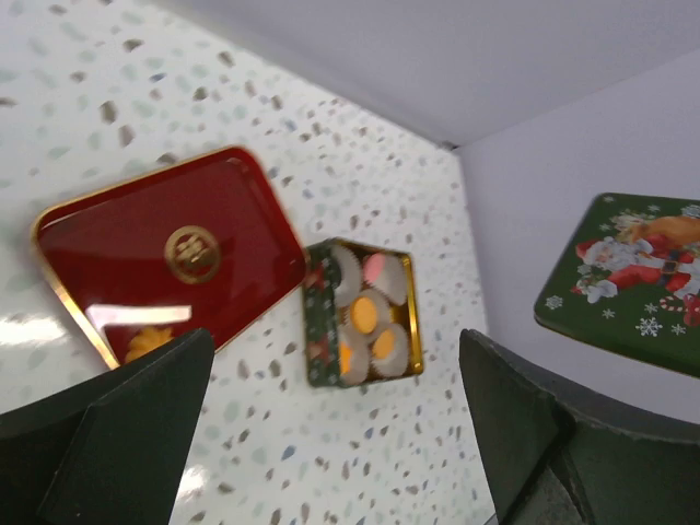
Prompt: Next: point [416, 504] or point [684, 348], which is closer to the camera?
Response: point [684, 348]

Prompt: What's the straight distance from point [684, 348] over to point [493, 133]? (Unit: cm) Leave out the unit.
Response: 69.2

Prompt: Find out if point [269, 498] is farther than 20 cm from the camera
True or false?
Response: True

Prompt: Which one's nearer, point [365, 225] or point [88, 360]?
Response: point [88, 360]

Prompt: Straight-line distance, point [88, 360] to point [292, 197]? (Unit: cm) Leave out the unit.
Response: 28.8

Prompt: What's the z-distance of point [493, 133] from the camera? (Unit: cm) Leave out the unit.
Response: 92.9

